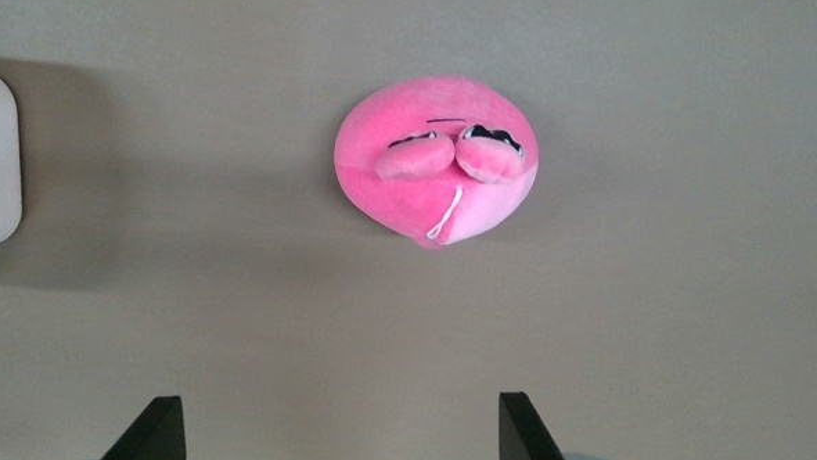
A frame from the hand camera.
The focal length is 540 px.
Input: So is the pink plush toy left of the fingers, or right of them?
Output: Right
Input: How far in front of the end effector tip, along its axis, is the pink plush toy (metres)?
Output: 0.251 metres
Input: in gripper-cam coordinates, is the pink plush toy an up move or a down move?
Output: Up
